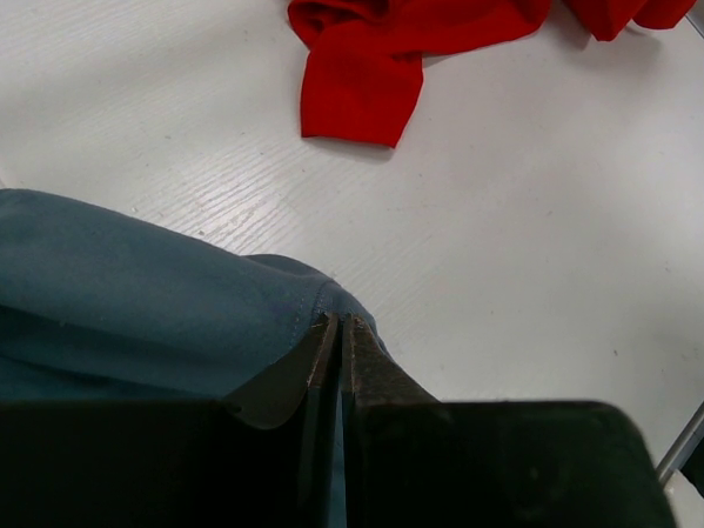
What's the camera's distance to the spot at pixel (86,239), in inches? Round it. 8in
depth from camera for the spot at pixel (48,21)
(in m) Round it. 0.28m
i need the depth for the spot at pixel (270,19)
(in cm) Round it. 32cm
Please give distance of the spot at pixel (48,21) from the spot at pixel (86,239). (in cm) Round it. 18cm
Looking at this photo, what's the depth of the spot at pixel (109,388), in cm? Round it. 22cm
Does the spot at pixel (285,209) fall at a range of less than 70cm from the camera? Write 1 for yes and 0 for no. 1
